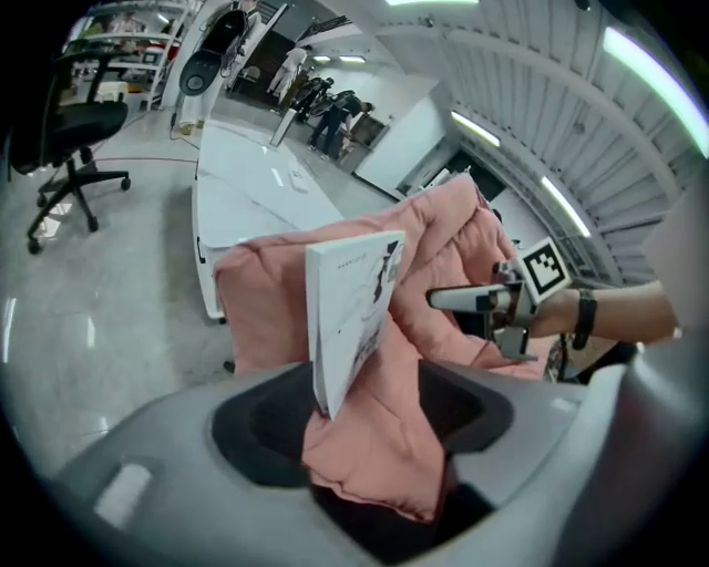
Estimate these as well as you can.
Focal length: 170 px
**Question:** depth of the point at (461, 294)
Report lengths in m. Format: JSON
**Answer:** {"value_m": 0.202}

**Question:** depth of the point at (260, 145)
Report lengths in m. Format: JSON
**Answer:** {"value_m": 0.627}

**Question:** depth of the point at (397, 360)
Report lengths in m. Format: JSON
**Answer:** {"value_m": 0.393}

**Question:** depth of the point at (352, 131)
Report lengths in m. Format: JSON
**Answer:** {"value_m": 3.087}

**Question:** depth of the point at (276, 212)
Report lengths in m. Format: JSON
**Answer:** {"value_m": 0.446}

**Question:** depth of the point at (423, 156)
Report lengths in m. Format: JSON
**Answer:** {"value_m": 3.730}

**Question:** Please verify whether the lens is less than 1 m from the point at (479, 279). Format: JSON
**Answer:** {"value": true}

